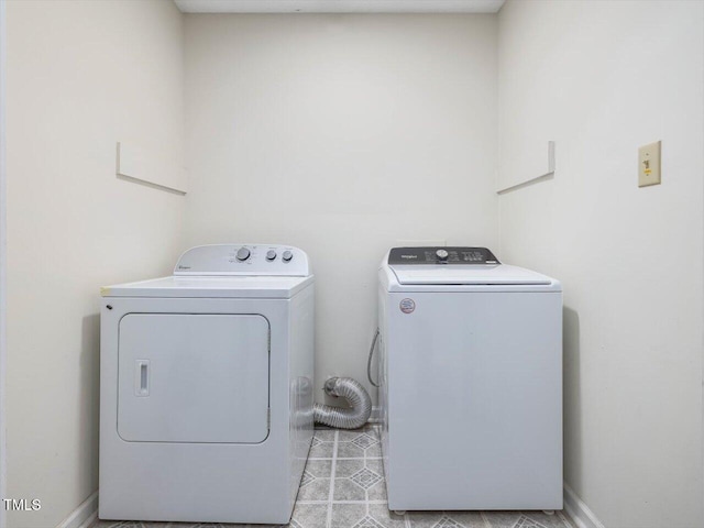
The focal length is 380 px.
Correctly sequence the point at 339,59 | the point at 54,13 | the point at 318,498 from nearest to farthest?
the point at 54,13 < the point at 318,498 < the point at 339,59

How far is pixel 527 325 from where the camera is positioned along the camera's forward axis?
1.30m

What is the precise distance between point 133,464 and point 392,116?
196cm

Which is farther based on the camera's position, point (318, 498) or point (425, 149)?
point (425, 149)

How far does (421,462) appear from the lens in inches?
51.4

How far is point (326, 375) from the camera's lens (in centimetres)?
212

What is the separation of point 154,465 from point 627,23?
6.58 feet

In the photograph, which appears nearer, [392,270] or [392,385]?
[392,385]

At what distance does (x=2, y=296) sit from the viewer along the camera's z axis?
0.61m

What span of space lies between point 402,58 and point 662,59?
1.39 metres

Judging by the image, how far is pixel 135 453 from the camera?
1272mm

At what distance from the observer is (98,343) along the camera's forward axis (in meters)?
1.38

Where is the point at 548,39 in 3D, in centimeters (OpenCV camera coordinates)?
(80, -92, 155)

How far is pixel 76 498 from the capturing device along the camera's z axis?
1265 millimetres

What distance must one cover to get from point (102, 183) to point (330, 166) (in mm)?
1097

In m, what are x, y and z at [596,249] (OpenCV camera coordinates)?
(0.79, -0.05, 1.23)

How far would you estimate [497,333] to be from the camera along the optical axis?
1298 millimetres

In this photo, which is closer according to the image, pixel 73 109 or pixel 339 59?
pixel 73 109

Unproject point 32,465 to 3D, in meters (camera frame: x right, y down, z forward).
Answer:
(-0.91, 0.58, 1.09)

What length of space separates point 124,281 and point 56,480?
0.70 metres

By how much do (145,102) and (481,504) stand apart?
211cm

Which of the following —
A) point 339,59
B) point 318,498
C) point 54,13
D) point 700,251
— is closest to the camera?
point 700,251

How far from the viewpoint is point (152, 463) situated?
50.1 inches
